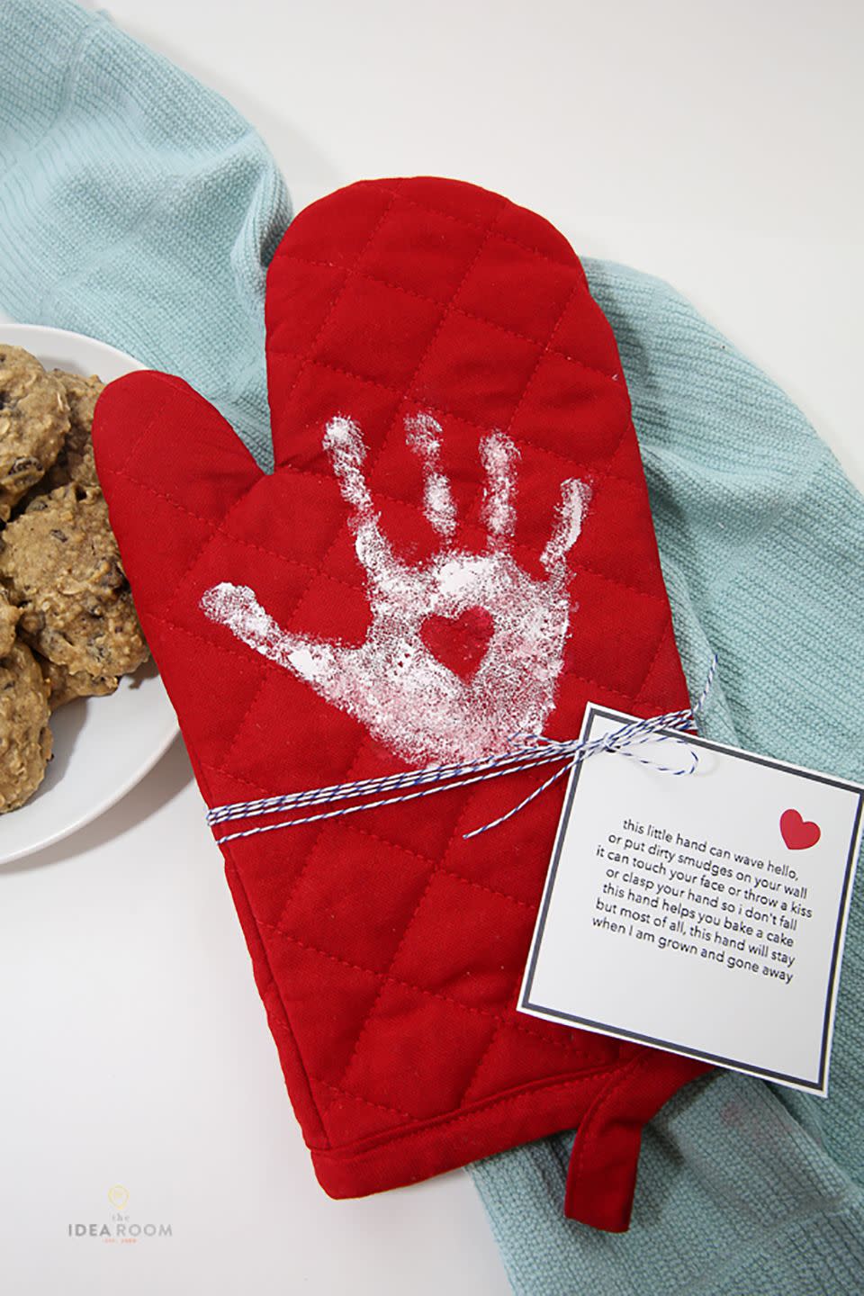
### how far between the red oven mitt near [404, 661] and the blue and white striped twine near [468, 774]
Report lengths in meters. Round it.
0.04

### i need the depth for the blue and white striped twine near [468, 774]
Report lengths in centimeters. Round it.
44

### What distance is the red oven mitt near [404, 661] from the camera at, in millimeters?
441

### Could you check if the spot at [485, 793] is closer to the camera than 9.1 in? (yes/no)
no

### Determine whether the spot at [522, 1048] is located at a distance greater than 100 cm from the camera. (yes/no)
no

